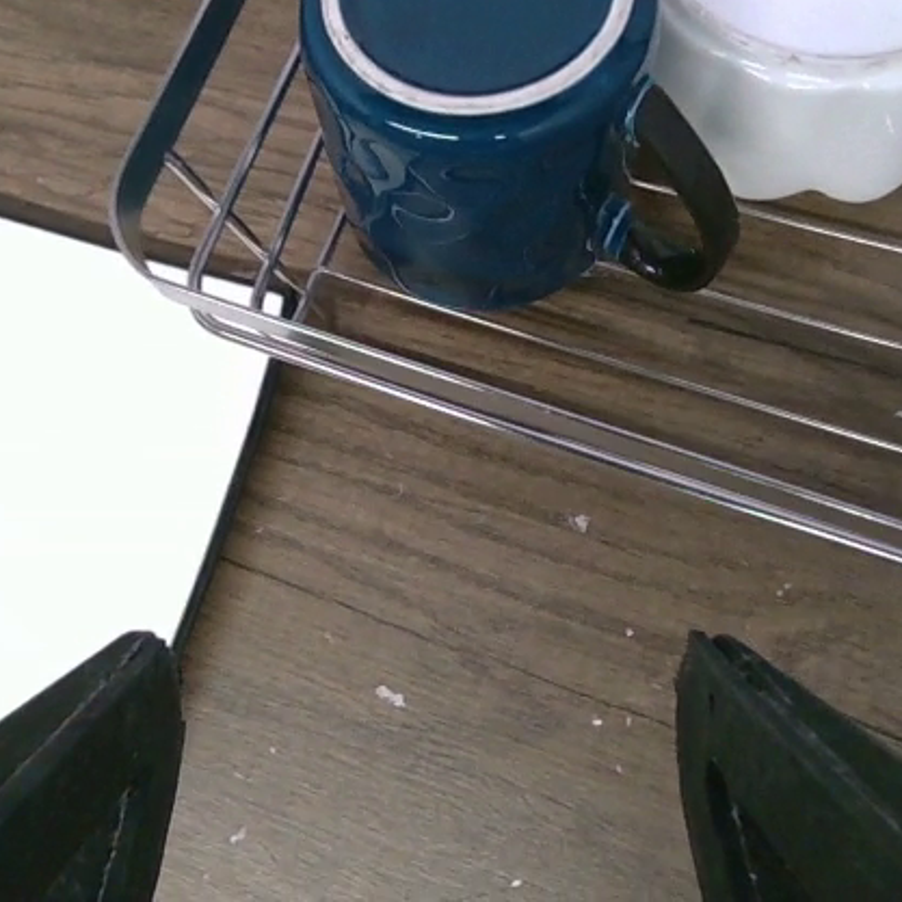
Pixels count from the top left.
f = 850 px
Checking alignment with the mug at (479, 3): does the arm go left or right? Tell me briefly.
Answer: Right, judging by the image.
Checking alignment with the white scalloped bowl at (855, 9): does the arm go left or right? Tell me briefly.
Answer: Right, judging by the image.
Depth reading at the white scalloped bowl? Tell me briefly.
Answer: Somewhere near 22.2cm.
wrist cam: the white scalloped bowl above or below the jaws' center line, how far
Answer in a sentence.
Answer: Offset is 6.7cm up.
